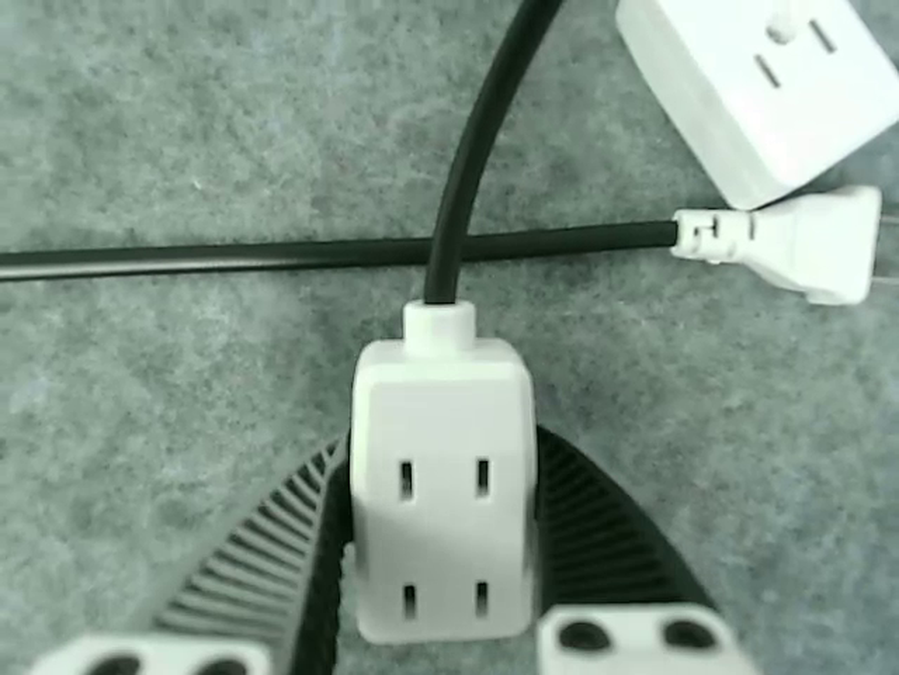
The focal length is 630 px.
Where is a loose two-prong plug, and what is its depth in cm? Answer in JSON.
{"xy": [794, 246], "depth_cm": 12.6}
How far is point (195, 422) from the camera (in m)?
0.127
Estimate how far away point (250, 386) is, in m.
0.127
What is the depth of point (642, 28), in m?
0.121
